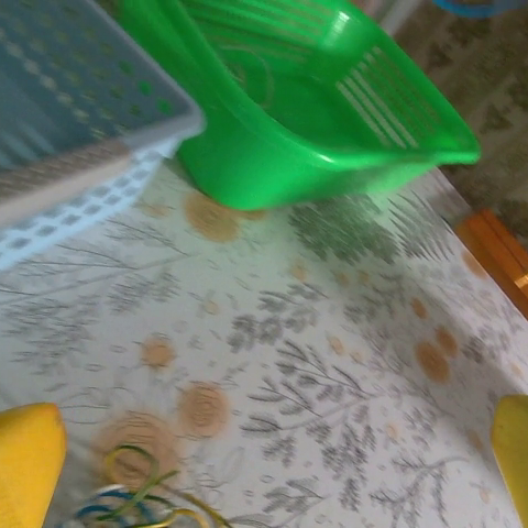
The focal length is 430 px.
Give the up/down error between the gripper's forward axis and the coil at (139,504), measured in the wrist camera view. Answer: 0.101 metres down
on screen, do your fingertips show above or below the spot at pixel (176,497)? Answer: above
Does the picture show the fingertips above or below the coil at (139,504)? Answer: above
